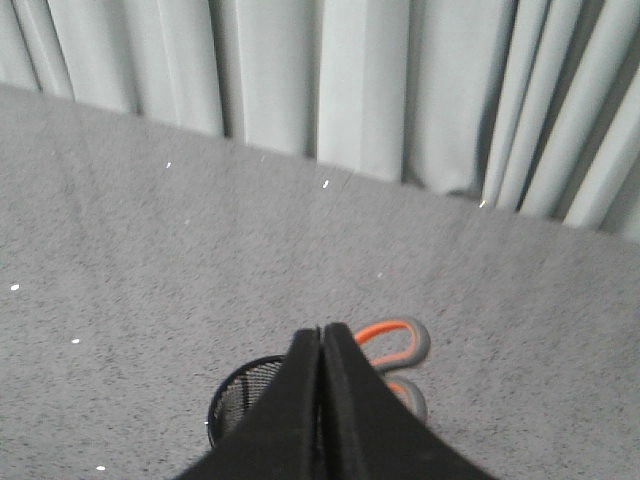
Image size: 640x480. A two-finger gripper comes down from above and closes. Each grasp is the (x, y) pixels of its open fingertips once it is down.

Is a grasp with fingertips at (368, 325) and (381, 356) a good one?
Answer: Yes

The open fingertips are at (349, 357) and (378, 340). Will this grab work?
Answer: No

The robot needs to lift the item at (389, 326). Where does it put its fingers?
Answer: [[374, 321], [394, 347]]

